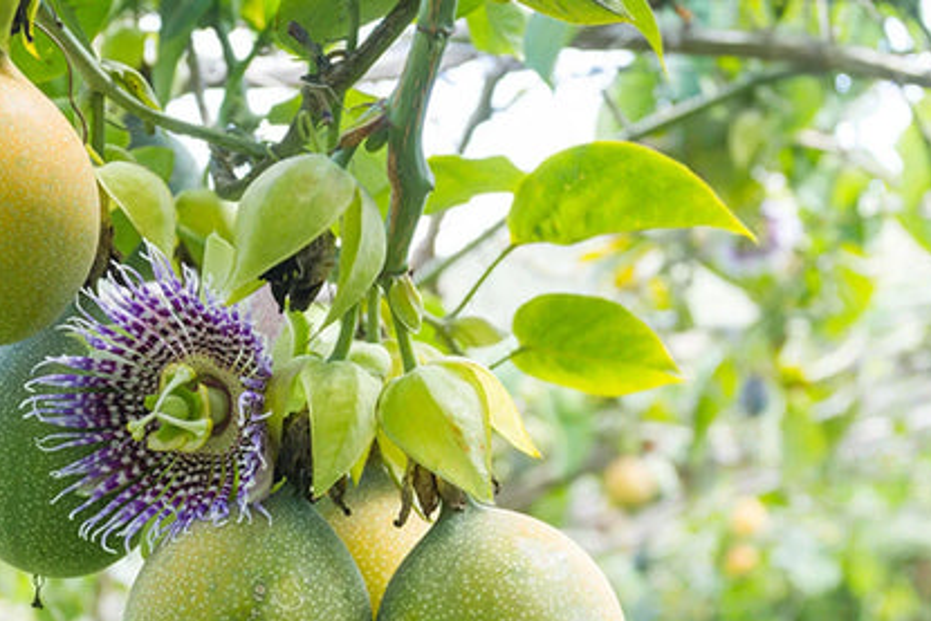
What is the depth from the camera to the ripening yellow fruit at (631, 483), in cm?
246.5
